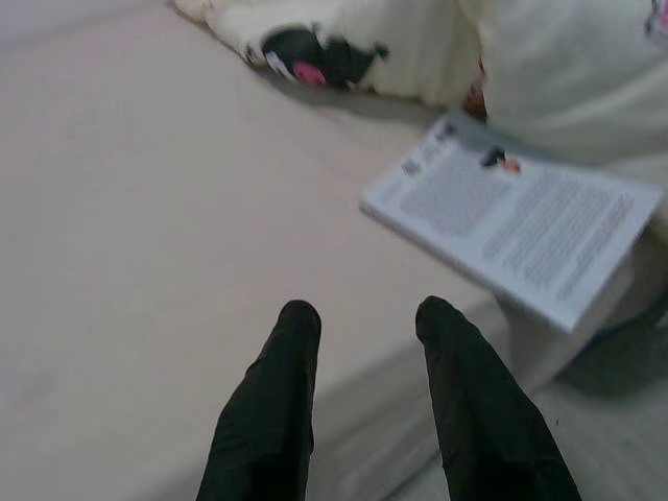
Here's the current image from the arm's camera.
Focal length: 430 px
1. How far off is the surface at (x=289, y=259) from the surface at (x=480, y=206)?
about 17.3 cm
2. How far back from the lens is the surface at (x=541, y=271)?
about 32.8 cm
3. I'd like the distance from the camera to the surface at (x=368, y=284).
about 34.7 cm
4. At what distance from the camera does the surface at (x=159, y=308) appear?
about 35.1 cm
